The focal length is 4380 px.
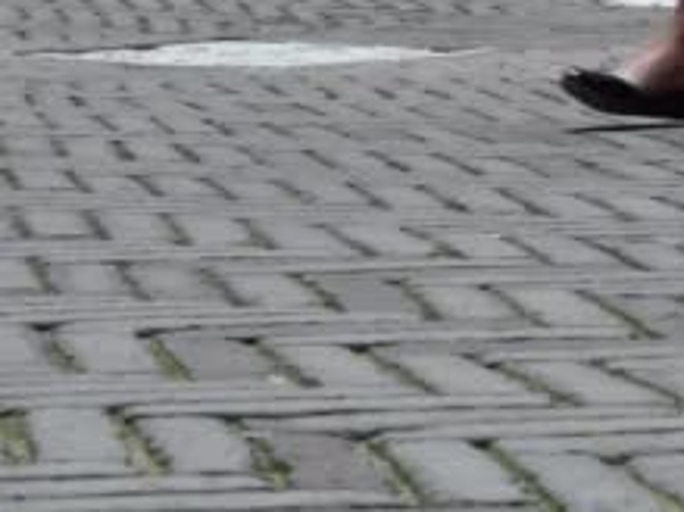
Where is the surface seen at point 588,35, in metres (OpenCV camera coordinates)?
(0.50, -0.45, 8.86)

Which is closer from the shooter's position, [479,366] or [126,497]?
[126,497]

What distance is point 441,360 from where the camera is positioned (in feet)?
14.3

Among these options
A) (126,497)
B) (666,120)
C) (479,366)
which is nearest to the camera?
(126,497)

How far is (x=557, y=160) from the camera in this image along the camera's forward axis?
6.23 m

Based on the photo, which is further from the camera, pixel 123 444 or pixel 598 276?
pixel 598 276

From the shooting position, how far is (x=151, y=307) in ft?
15.5

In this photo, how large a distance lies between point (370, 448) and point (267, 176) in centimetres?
217

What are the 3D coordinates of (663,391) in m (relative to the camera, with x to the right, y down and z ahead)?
(0.31, 0.13, 4.16)

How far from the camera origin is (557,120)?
6.89 m

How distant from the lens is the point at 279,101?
7.25 metres

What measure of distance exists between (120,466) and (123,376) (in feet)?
1.62

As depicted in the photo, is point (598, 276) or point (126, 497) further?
point (598, 276)

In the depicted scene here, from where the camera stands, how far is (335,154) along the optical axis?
6.32 m

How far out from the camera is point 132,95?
7380 millimetres

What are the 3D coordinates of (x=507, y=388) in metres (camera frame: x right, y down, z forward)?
(0.16, 0.13, 4.18)

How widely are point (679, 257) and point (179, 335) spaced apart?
835mm

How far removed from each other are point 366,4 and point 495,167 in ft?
11.9

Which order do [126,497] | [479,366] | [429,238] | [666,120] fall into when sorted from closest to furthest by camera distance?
1. [126,497]
2. [479,366]
3. [429,238]
4. [666,120]

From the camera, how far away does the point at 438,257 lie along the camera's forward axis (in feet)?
16.8

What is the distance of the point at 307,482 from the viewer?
12.1 feet

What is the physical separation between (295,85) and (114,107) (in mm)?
517

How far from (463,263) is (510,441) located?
1205 mm
